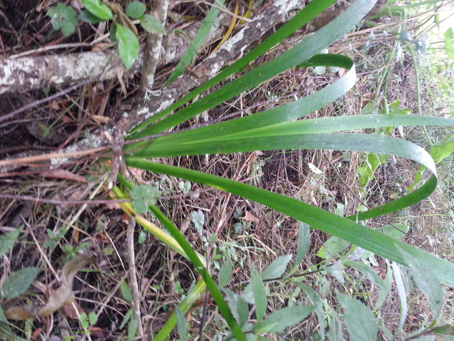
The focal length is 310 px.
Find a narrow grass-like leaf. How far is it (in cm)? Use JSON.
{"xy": [275, 112], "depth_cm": 43.1}
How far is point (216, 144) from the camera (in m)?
0.465
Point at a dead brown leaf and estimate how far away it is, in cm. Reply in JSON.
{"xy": [63, 175], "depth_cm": 49.8}
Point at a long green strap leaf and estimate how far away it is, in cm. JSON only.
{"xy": [296, 143], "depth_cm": 41.6}
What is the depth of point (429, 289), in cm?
33.0
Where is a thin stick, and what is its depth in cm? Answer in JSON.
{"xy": [133, 272], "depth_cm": 53.4}
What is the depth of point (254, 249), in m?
0.755
